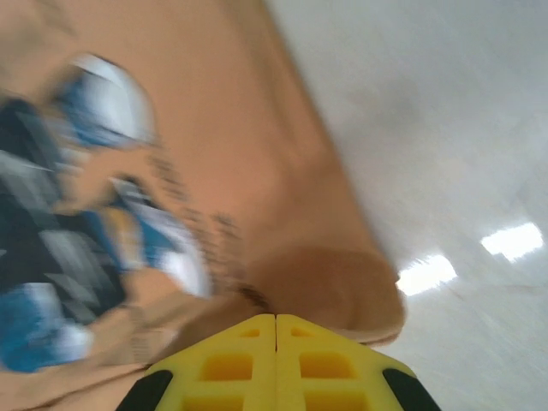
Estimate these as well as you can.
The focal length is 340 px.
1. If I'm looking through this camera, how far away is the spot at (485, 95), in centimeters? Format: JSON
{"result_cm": 12.9}
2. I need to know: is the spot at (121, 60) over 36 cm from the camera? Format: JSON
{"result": false}
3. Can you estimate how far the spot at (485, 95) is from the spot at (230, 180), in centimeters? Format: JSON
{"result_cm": 11.3}
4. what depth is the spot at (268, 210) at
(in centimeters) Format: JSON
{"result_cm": 16.1}
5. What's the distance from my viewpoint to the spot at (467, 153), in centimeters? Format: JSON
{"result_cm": 13.6}
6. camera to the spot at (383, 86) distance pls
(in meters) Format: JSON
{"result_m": 0.139}
